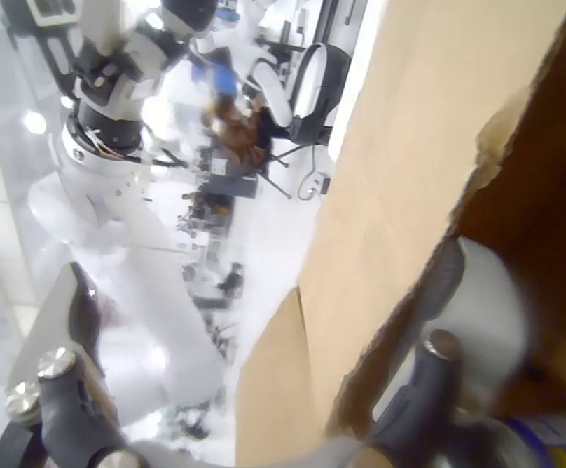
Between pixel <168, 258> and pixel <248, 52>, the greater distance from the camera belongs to pixel <248, 52>.
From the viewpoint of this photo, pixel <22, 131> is 4.97 m away.
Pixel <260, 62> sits 2.27 m from the camera.
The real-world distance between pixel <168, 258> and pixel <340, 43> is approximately 2.81 m.
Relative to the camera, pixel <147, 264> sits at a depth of 0.41 m.
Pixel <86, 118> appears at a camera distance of 0.27 m.
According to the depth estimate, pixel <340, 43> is 2.72 m from the camera.
